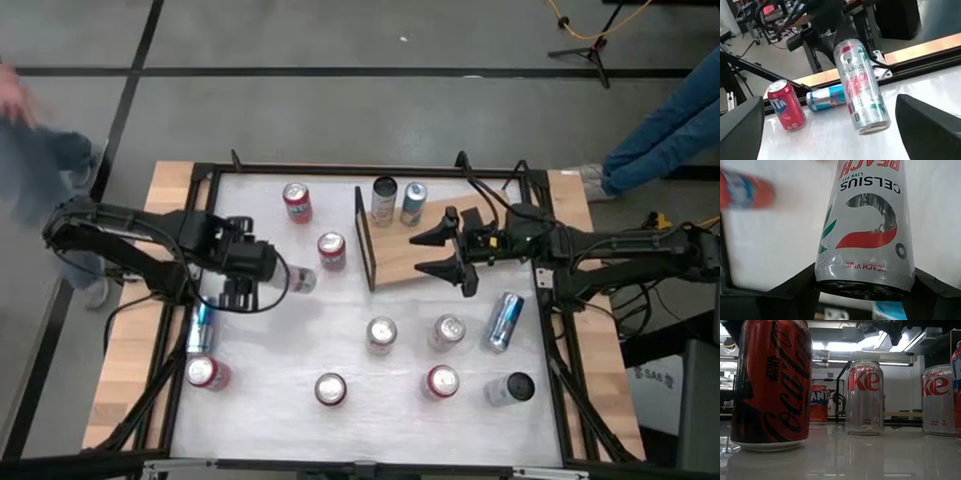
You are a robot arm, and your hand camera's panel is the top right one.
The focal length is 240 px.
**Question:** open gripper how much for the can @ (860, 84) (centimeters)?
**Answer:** 5.5 centimeters

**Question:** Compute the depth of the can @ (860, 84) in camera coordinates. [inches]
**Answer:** 15.0 inches

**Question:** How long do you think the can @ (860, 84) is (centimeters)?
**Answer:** 15.6 centimeters

